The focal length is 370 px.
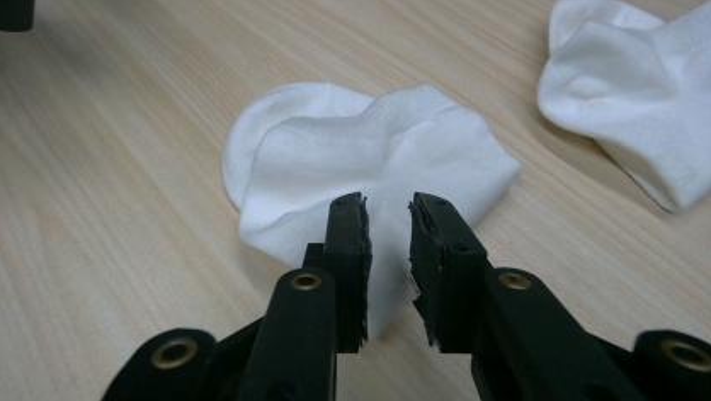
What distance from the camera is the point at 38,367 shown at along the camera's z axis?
119 mm

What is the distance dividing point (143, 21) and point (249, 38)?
0.058m

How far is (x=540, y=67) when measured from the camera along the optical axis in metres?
0.175

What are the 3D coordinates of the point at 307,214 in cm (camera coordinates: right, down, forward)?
(-1.4, 0.4, 11.0)

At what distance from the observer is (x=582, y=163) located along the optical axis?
0.151 m

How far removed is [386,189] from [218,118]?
89 millimetres

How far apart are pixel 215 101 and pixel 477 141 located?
0.114 metres

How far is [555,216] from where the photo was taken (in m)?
0.141

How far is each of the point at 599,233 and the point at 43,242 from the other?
0.684 ft

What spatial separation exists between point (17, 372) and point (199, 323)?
0.189 feet

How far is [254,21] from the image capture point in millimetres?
189

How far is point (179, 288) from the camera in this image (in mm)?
129

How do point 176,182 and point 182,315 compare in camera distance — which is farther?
point 176,182

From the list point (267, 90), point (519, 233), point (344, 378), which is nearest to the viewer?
point (344, 378)

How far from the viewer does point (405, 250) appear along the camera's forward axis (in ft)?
0.341

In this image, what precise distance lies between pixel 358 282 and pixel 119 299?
0.332ft

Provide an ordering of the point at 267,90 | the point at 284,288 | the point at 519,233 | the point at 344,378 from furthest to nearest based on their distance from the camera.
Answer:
the point at 267,90 → the point at 519,233 → the point at 344,378 → the point at 284,288

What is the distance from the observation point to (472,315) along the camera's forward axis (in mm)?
72

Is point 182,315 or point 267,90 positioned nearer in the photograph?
point 182,315

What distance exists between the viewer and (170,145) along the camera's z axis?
0.511 ft

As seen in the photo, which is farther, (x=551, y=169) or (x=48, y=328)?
(x=551, y=169)

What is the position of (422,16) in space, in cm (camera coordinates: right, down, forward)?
(3.5, -9.5, 19.0)

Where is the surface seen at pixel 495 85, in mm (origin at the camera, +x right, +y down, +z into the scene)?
(64, -53, 170)
